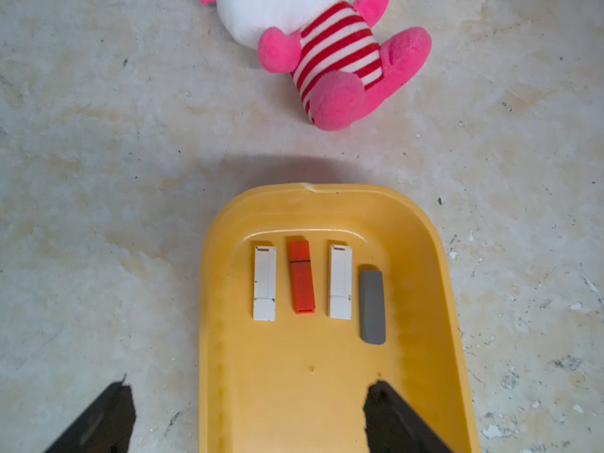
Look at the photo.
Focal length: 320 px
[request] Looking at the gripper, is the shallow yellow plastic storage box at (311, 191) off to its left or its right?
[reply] Right.
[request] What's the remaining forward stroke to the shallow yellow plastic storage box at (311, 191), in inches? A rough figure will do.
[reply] About 6 in.
